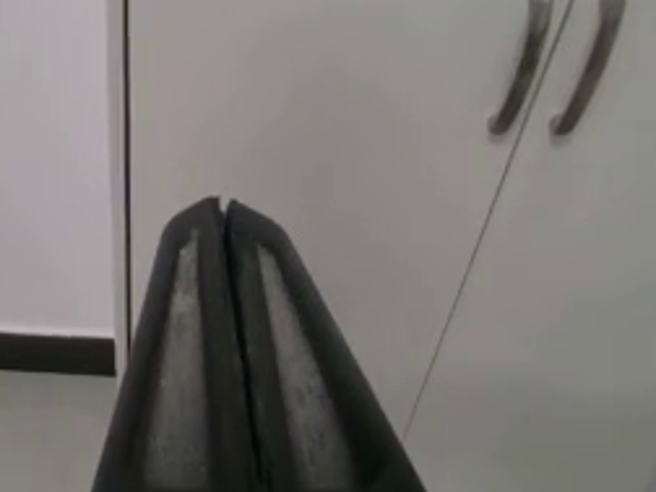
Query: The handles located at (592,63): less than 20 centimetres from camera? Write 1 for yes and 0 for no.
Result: 0
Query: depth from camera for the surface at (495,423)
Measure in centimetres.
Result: approximately 70.4 centimetres
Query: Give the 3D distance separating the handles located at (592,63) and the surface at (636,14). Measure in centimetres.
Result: approximately 3.0 centimetres
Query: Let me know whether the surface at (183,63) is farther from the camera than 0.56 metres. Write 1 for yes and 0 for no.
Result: 0
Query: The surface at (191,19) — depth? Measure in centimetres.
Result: approximately 42.5 centimetres
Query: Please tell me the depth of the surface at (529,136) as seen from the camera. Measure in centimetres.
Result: approximately 50.8 centimetres
